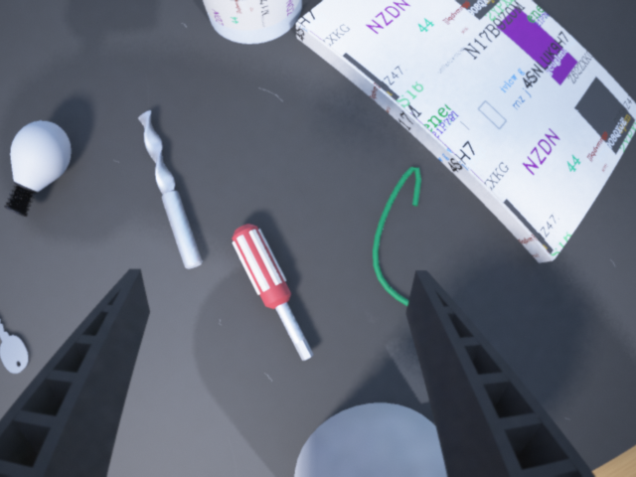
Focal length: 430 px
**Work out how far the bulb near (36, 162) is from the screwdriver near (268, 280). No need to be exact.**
0.15 m

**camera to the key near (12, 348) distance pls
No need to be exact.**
0.22 m

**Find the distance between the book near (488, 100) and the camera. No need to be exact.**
0.23 m

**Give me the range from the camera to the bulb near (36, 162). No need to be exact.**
0.20 m

